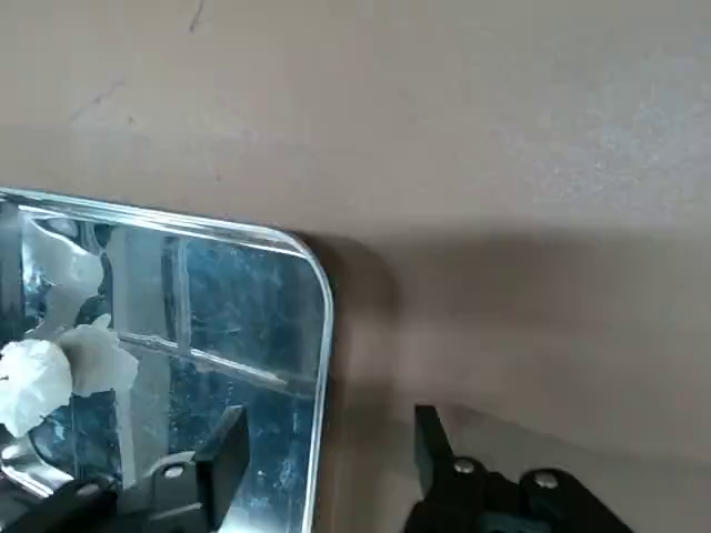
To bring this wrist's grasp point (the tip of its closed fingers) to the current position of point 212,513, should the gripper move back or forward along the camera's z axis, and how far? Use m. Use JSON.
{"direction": "back", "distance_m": 0.045}

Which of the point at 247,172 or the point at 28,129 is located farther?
the point at 28,129

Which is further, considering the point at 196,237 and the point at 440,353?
the point at 196,237

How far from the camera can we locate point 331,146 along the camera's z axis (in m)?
0.159

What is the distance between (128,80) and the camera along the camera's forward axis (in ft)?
0.651

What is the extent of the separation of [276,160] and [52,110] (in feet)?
0.470

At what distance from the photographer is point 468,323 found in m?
0.145

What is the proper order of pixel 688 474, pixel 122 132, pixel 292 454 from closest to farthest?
pixel 688 474
pixel 292 454
pixel 122 132

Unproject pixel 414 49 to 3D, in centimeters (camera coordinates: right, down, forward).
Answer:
(1.9, -7.3, 14.3)

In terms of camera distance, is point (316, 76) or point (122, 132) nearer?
point (316, 76)

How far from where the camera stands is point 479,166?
138mm

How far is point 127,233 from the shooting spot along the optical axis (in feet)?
0.685

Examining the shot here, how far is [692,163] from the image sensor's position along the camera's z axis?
11.5cm

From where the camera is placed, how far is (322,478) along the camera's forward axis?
0.178 metres

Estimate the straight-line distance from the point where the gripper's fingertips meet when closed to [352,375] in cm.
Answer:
1.8

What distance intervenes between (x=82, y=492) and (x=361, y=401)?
9.4cm

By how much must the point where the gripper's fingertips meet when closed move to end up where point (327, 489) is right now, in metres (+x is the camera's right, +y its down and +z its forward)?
(-0.004, 0.037, 0.022)

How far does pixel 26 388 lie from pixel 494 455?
22.9cm

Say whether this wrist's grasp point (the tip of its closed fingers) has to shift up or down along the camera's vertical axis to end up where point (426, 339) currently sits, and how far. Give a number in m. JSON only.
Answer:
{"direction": "up", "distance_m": 0.030}

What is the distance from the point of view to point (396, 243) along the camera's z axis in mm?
153

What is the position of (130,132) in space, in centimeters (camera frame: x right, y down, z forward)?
(-10.7, -6.4, 20.1)

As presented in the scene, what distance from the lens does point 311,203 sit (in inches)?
6.49

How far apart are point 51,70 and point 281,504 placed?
0.242m

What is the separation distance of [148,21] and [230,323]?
5.48 inches

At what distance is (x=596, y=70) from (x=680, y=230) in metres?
0.051

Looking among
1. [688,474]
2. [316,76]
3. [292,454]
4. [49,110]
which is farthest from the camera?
[49,110]

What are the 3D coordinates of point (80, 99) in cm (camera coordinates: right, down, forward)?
(-13.8, -8.5, 21.3)
